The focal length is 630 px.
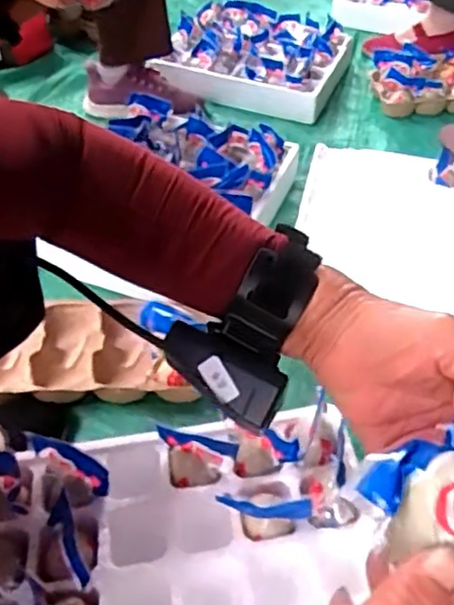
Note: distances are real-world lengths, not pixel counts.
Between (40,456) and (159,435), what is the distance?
0.370 feet

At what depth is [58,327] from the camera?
83.3cm

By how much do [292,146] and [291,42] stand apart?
15.83 inches

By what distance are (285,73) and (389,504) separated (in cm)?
110.7

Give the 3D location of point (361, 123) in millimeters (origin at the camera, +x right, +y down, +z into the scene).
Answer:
(274, -364, 1236)

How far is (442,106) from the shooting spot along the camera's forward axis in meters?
1.269

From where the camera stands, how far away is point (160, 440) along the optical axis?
0.664 meters

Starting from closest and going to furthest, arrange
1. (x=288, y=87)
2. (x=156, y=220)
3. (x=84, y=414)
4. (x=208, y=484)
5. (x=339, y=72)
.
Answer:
(x=156, y=220)
(x=208, y=484)
(x=84, y=414)
(x=288, y=87)
(x=339, y=72)

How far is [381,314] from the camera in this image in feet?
1.020

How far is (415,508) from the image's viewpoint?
10.15 inches

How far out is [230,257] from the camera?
1.098 ft

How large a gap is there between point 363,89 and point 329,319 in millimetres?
1128

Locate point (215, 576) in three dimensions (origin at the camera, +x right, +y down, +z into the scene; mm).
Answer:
(-7, 230, 589)

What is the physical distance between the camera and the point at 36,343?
0.781 metres

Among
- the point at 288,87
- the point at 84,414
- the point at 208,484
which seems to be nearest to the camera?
the point at 208,484

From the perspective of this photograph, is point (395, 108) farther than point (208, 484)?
Yes

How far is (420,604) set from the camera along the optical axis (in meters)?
0.225

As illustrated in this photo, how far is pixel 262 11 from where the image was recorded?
1407mm

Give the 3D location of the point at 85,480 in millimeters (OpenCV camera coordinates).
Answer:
(-130, 161, 635)

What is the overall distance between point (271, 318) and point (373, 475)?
0.098 m

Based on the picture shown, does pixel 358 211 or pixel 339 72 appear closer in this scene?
pixel 358 211

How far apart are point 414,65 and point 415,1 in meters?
0.337

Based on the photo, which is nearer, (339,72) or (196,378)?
(196,378)
